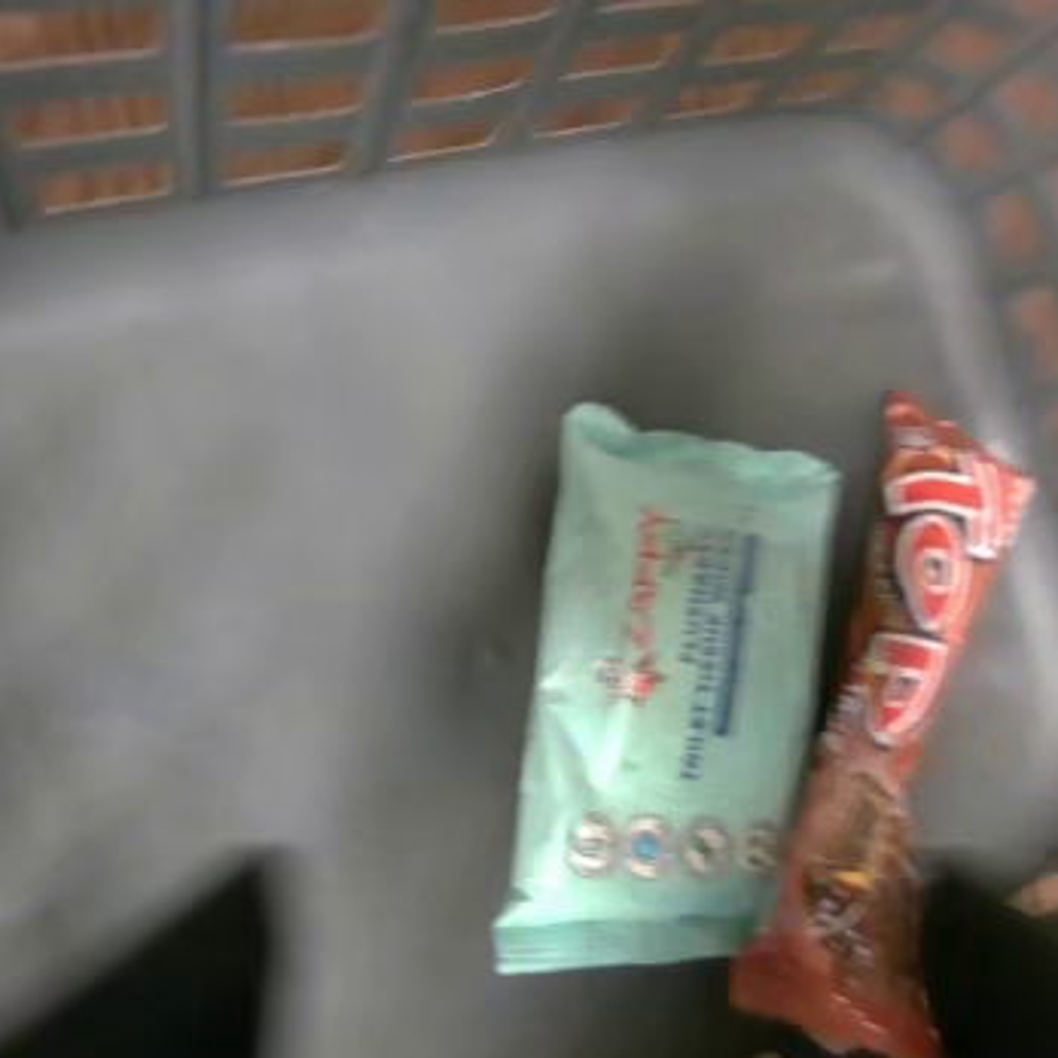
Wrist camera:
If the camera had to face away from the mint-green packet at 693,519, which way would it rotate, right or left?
left

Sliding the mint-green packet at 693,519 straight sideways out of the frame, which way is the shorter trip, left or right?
right

